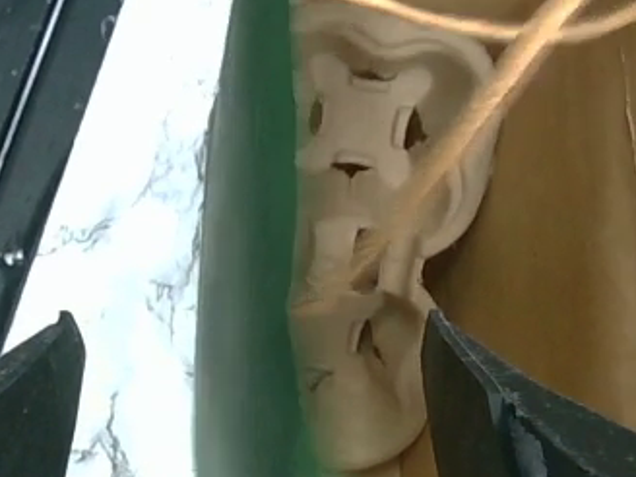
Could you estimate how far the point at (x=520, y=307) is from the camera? roughly 11.2 in
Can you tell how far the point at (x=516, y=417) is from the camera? roughly 3.8 in
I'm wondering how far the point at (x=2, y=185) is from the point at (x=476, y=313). roughly 10.0 in
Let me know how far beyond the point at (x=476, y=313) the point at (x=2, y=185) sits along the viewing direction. roughly 3.1 in
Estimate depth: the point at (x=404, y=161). roughly 14.2 in
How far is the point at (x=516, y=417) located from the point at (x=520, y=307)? roughly 7.6 in
